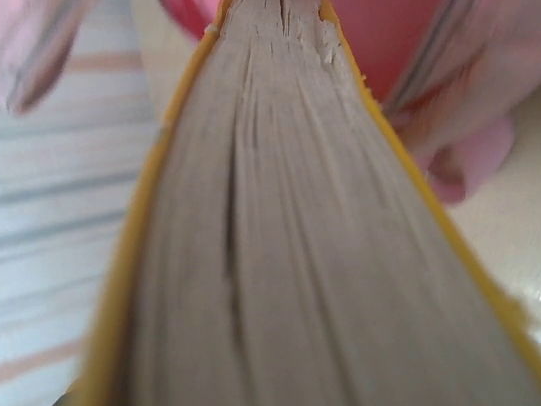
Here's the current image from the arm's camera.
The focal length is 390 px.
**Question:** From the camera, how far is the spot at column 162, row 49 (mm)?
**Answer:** 599mm.

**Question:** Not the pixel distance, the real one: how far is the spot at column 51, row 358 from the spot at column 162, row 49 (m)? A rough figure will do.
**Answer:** 0.59m.

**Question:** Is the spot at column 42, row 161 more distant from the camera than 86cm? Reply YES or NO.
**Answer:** NO.

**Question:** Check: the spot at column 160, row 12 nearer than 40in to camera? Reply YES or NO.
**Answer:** YES.

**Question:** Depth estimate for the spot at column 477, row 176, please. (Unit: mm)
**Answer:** 188mm.

